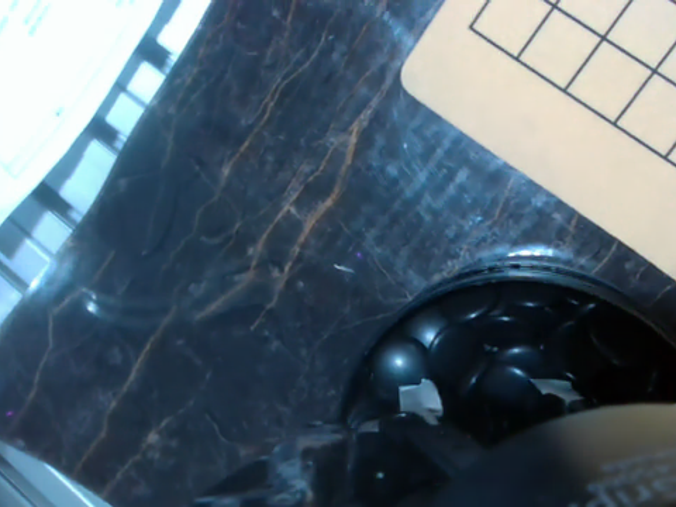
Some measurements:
How far does the camera sit from point [617, 211]? Roughly is fine. Spell it out. Answer: Two hundred forty-two millimetres
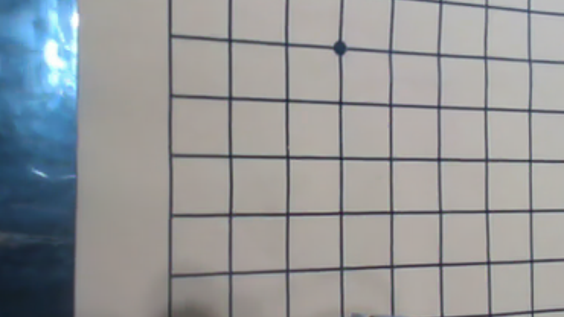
How far does the camera sit from point [252, 192]? Roughly is fine. Spell it out. Answer: Two hundred sixty-eight millimetres
